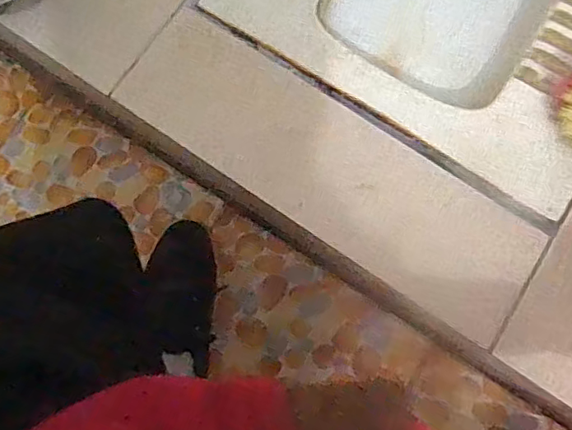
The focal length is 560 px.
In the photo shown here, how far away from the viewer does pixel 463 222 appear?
519 millimetres

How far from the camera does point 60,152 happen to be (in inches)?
28.87

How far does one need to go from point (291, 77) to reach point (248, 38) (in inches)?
2.39

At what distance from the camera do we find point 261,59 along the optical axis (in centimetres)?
54.2

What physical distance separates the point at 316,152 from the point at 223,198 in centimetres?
22.5

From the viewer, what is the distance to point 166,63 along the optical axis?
1.763 ft

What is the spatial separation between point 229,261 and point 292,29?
302 millimetres

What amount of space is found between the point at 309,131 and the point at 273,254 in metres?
0.22

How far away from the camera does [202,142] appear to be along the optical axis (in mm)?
528

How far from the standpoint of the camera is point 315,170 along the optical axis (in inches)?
20.69

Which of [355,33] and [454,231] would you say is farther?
[355,33]

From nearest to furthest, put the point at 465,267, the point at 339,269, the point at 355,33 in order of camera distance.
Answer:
1. the point at 465,267
2. the point at 355,33
3. the point at 339,269

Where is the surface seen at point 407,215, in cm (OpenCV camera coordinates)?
(11.2, -0.2, 52.1)

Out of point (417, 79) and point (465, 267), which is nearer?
point (465, 267)

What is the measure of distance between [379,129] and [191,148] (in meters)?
0.18

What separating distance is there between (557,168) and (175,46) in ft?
1.25

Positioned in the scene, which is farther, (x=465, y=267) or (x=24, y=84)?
(x=24, y=84)

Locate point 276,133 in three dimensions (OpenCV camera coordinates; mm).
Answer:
(-10, -81, 532)

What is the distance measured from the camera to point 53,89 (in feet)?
2.42

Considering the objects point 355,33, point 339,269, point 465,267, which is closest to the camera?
point 465,267

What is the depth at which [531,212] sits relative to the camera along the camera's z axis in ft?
1.69

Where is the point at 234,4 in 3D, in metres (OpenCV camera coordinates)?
(-0.052, -0.216, 0.546)

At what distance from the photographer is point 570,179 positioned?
1.704 feet
